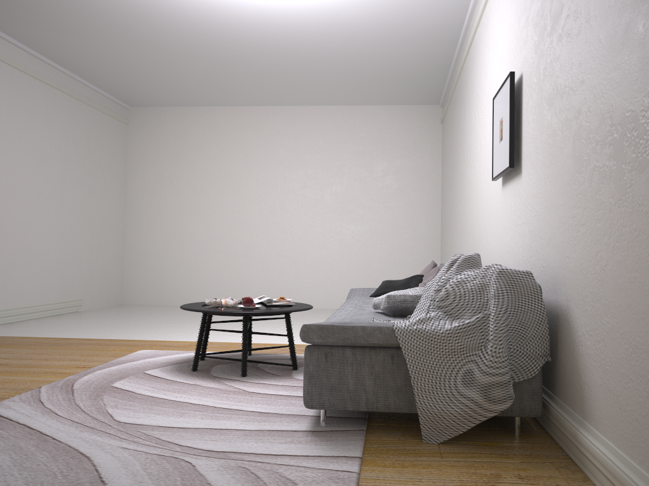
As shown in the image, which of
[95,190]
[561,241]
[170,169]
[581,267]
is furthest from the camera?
[170,169]

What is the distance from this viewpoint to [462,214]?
19.9 ft

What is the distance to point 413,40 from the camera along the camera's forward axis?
617cm

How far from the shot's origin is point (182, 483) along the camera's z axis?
6.36ft

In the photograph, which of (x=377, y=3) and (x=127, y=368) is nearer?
(x=127, y=368)

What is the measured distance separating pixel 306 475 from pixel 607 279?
50.2 inches

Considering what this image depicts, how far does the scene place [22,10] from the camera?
5.56 metres

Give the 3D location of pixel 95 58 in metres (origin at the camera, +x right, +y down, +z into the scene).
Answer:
(-3.09, -2.28, 6.90)

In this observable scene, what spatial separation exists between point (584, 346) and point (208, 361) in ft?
9.31

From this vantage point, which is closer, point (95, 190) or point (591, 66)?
point (591, 66)

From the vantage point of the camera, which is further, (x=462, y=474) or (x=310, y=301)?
(x=310, y=301)

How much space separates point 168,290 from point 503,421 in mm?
7230

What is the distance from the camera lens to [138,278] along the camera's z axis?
907cm

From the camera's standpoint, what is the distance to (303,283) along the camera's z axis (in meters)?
8.85

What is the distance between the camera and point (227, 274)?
8.95 m

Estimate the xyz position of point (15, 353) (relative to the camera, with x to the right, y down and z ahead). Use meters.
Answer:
(-2.62, 0.87, 4.44)

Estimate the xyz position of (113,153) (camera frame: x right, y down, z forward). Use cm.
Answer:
(-362, -140, 868)

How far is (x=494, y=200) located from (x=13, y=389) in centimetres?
338

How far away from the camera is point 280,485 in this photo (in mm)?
1935

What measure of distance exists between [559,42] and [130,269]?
802 centimetres

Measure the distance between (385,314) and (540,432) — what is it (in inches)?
44.8

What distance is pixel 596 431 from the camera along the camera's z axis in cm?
204

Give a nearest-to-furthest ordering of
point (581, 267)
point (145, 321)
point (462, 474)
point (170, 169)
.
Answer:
point (462, 474) < point (581, 267) < point (145, 321) < point (170, 169)
